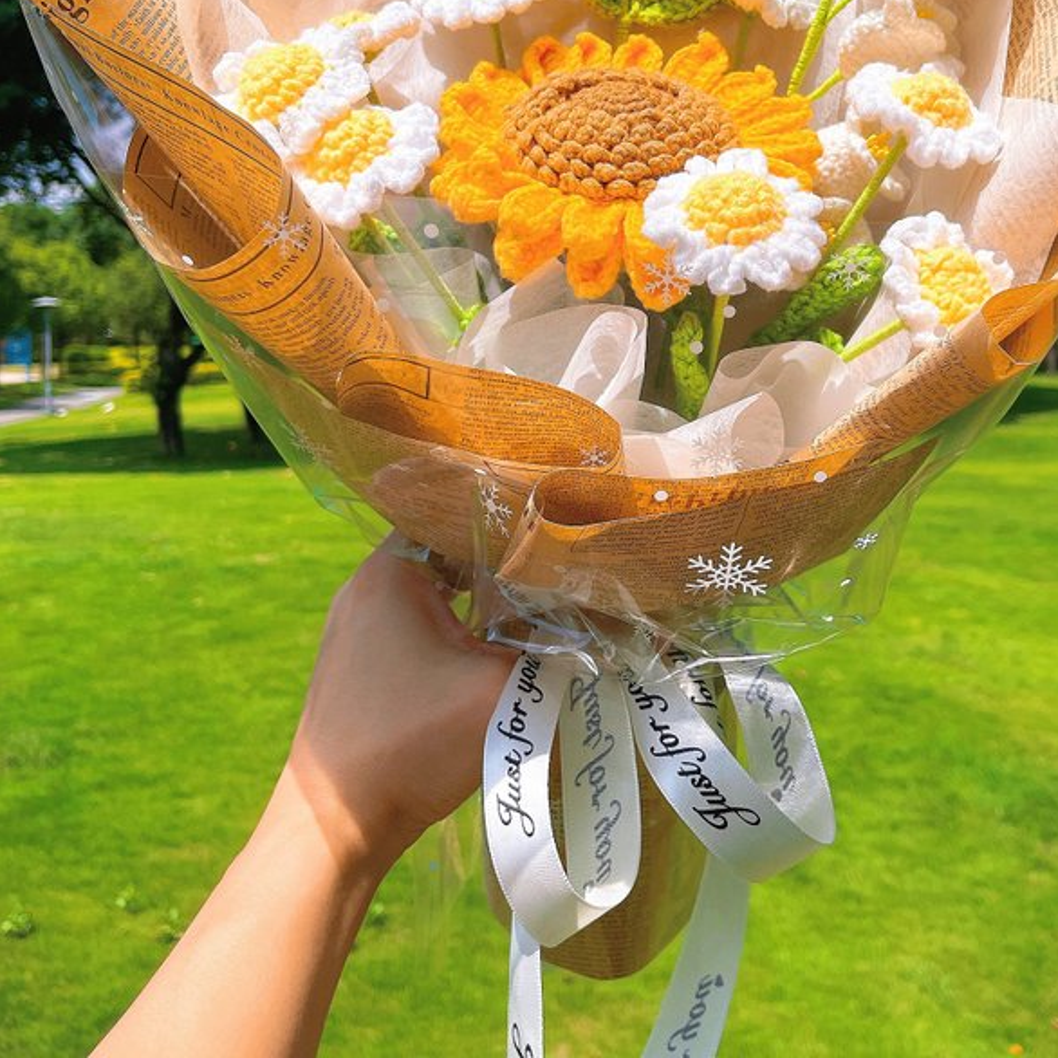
**Question:** How far does the brown crochet flower center at 614,130 sit from the crochet sunflower at 605,150? Tell me briefly.
**Answer:** Roughly 6 mm.

**Question:** Less than 1000 mm between the lens and the brown crochet flower center at 614,130? Return a boolean.
**Answer:** true

**Question:** Give the 3D distance separating the surface at 786,844 and the surface at 562,327. Answer in a sentence.
**Answer:** It comes to 170 mm.

**Question:** Tell me the distance from the viewpoint to the surface at 455,6. Tell me briefly.
**Answer:** Estimated at 590 mm.

**Question:** What's the camera's distance to the surface at 786,844? Tell me briefly.
**Answer:** Looks like 573 mm.

**Question:** how far the surface at 426,755 from the surface at 455,6
Answer in a sentence.
**Answer:** That's roughly 231 mm.

**Question:** How far back from the lens is the surface at 426,755? Answer in a sentence.
**Answer:** It's 576 mm away.

